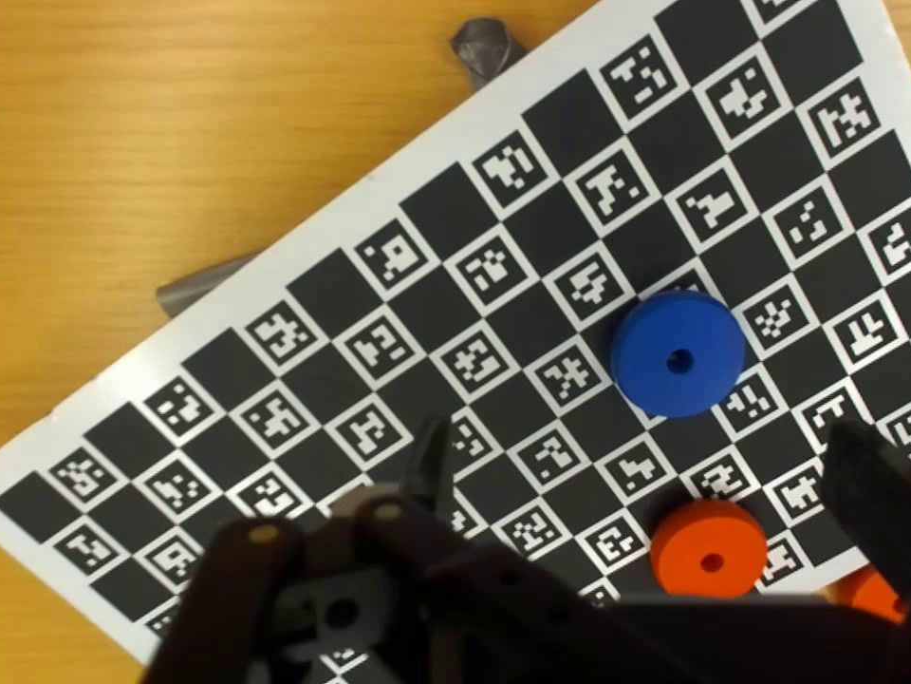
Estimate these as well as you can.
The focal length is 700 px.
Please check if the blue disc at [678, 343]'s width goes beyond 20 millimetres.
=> yes
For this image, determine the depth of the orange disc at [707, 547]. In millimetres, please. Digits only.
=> 223
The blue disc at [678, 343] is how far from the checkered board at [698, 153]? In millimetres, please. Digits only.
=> 52
